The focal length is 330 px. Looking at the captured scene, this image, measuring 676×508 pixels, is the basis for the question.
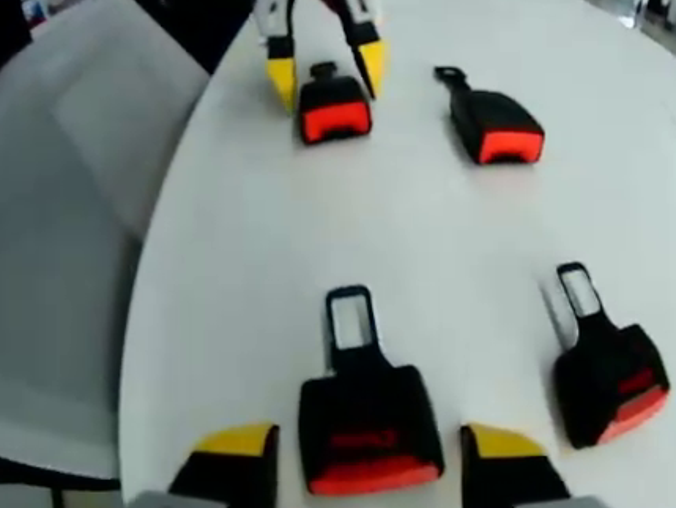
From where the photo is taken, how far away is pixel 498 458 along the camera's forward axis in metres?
0.07

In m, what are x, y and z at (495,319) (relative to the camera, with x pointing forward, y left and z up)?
(0.139, -0.073, -0.029)

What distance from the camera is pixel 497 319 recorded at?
5.48 inches

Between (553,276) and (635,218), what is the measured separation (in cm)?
9.9

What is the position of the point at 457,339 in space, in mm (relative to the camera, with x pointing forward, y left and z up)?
(137, -53, -37)

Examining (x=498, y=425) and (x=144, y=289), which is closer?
(x=498, y=425)

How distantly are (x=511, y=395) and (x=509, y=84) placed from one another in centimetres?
28.7

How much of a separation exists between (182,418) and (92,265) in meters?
0.13

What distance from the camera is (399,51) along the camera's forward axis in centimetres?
32.9

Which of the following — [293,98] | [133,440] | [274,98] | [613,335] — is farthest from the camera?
[274,98]

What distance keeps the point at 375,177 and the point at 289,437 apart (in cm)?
15.4

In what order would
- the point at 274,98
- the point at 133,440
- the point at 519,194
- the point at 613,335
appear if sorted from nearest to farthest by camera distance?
the point at 613,335
the point at 133,440
the point at 519,194
the point at 274,98

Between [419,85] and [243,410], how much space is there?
28.6cm

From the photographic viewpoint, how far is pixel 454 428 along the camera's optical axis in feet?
0.38

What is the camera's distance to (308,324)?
0.501 feet

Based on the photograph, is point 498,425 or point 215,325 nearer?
point 498,425

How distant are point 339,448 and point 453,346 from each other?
68 mm

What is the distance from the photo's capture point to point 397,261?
0.17m

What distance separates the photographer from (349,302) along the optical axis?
156 mm

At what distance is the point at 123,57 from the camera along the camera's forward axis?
24.7 centimetres

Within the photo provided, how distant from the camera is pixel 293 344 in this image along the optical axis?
0.485 ft

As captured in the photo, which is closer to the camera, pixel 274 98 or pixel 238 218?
pixel 238 218

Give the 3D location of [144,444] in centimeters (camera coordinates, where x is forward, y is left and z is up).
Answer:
(12.7, 10.0, -9.2)
